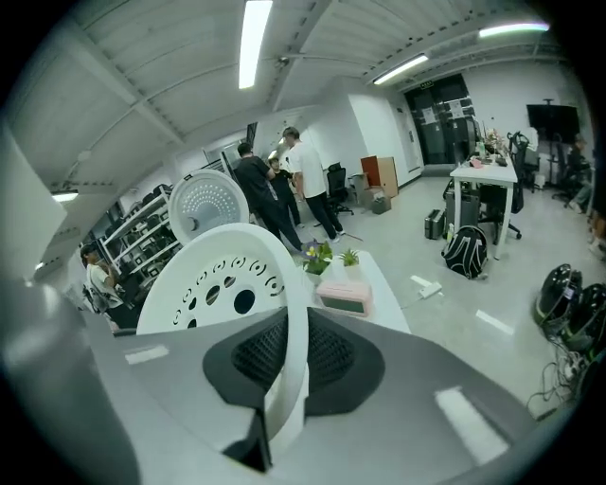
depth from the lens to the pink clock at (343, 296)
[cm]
~30.2 cm

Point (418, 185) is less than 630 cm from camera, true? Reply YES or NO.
YES

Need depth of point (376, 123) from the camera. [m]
~2.423 m

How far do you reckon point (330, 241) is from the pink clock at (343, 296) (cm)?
~193.4 cm

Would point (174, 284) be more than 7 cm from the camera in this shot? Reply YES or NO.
YES

